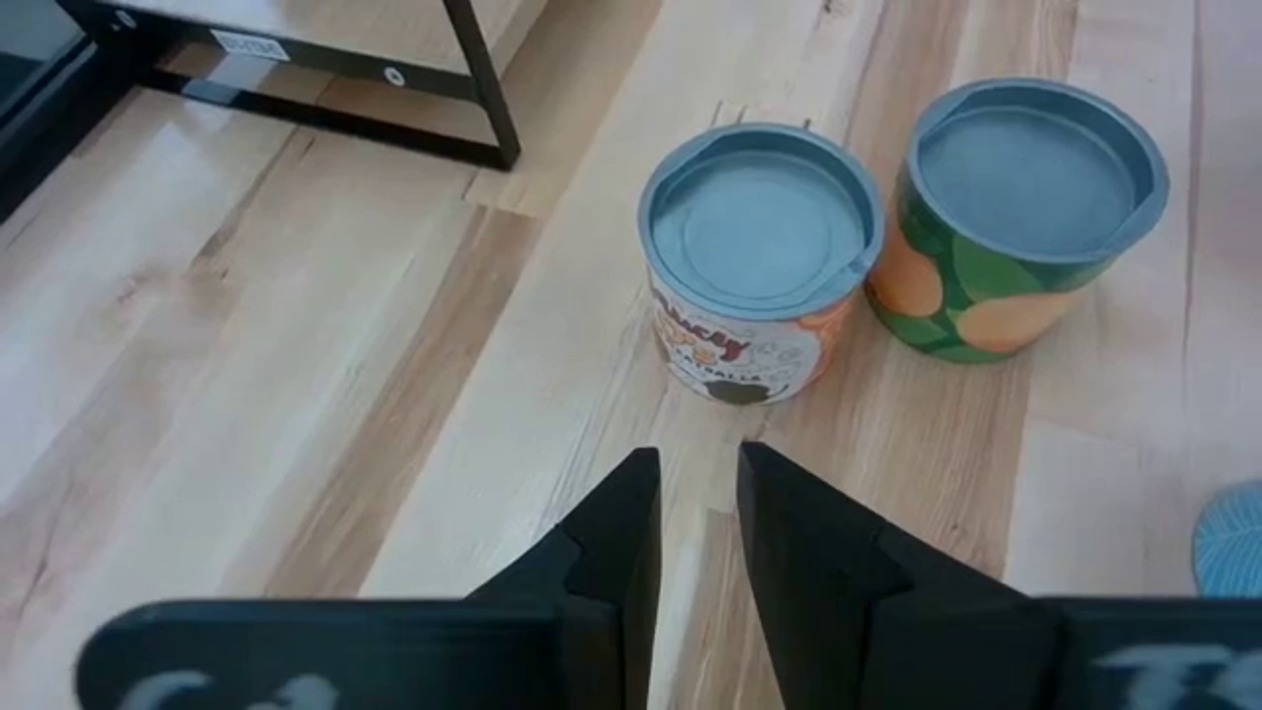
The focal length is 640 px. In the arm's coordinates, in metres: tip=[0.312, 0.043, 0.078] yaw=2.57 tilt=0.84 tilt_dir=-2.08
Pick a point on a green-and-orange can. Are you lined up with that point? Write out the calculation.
Green-and-orange can: pixel (1032, 194)
Where the gripper would land if it went straight down: (691, 569)
Gap right in the image ≈ 0.096 m
Gap up in the image ≈ 0.088 m
Image right, in the arm's axes = (cos(yaw), sin(yaw)) = (cos(2.57), sin(2.57)) = (-0.841, 0.541)
Image up, in the arm's axes = (-sin(yaw), cos(yaw)) = (-0.541, -0.841)
Move = gap right × image right + gap up × image up = 0.096 × (-0.841, 0.541) + 0.088 × (-0.541, -0.841) = (-0.128, -0.022) m
Goal = tip + move = (0.312, 0.043) + (-0.128, -0.022) = (0.184, 0.021) m
Length of the move = √((-0.128)² + (-0.022)²) = 0.130 m
Lined up (within 0.02 m)? 0.130 ≥ 0.02, so no
